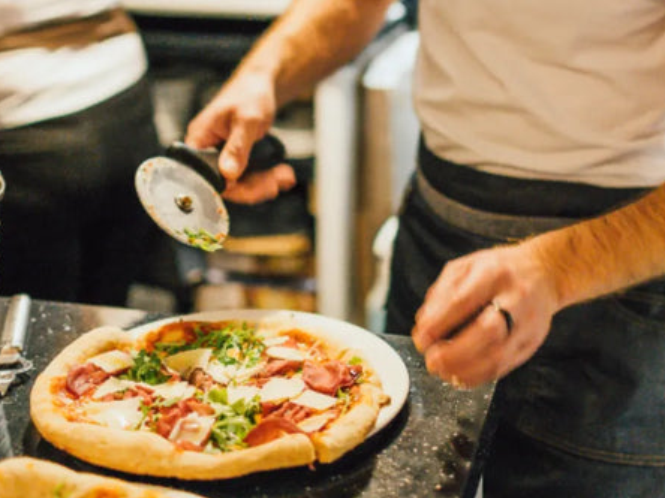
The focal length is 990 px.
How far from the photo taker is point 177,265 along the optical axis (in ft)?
7.54

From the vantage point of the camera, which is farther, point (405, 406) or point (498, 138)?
point (498, 138)

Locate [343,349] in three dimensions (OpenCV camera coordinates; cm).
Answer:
(1, 12, 116)

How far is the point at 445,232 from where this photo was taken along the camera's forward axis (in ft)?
4.70

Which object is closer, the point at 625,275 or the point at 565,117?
the point at 625,275

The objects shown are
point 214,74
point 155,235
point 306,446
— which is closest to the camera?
point 306,446

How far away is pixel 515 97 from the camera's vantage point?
1.33m

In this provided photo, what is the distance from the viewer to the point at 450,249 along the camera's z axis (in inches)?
56.4

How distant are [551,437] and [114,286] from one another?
1.14 m

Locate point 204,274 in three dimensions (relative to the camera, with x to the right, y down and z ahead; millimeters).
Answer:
(-388, 77, 2999)

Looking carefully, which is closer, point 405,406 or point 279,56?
point 405,406

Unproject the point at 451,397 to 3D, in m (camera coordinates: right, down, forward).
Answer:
(0.13, 0.16, 1.07)

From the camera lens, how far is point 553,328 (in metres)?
1.31

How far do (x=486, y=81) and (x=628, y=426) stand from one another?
503mm

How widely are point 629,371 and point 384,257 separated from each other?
1041 millimetres

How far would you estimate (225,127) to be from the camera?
4.42 ft

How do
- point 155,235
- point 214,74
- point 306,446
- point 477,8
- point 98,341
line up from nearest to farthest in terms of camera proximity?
point 306,446, point 98,341, point 477,8, point 155,235, point 214,74

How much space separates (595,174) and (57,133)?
1078 mm

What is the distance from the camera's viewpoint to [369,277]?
2.76 meters

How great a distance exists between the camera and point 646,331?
1276mm

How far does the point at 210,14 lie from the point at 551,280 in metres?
1.89

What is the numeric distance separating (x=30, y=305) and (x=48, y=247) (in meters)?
0.69

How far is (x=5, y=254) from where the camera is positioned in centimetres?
192
